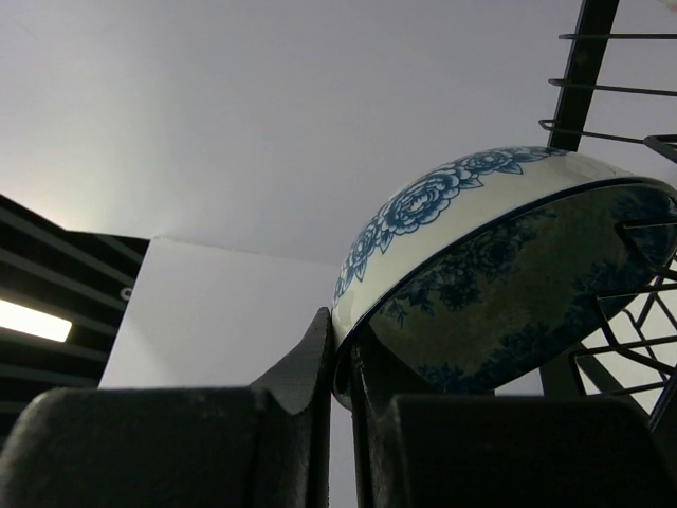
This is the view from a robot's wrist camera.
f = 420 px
the surface at [512, 249] vs the surface at [534, 97] nearer: surface at [512, 249]
line length the surface at [533, 100] to the surface at [238, 356] (centimeters): 67.1
viewer distance to the surface at [35, 370] (centimeters): 164.3
